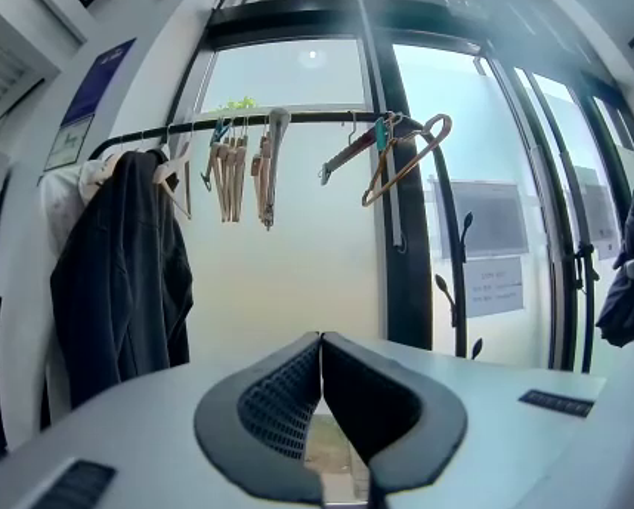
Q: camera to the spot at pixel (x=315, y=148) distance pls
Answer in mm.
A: 815
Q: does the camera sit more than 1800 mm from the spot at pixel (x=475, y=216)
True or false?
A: False.
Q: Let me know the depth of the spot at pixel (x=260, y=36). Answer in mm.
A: 901
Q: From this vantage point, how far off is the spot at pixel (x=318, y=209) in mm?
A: 789
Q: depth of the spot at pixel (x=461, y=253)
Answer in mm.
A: 429
